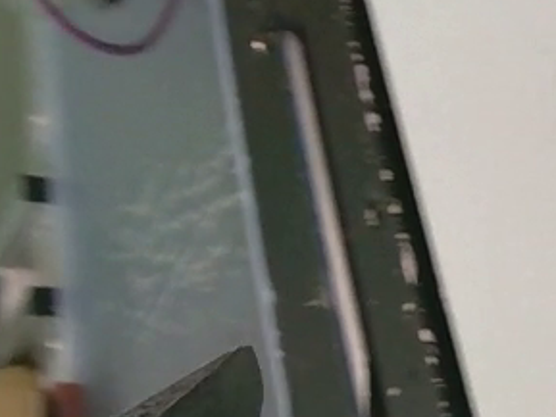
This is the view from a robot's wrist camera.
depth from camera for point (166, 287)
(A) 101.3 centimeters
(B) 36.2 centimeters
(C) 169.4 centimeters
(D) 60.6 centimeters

D

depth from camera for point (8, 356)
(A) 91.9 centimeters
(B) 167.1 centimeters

A

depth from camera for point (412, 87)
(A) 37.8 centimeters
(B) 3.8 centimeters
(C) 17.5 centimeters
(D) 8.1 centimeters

A

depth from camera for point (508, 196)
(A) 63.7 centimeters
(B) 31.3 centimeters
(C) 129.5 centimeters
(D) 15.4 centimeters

B

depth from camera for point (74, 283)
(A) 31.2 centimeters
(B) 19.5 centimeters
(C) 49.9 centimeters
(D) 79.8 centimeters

D

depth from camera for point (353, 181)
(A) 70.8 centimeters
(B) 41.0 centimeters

B

